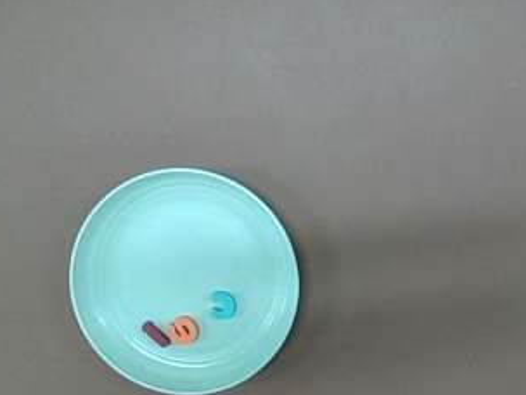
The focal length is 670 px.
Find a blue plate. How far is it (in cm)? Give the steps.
Pixel: (177, 238)
Edges: (70, 282), (298, 282)
Size in pixels = 298 - 70 = 228 px
True size ≈ 19.8 cm
Depth = focal length × true size / size in pixels = 670 × 19.8 / 228 = 58.2 cm
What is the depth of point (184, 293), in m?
0.592
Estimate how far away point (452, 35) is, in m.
0.560
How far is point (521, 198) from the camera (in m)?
0.573
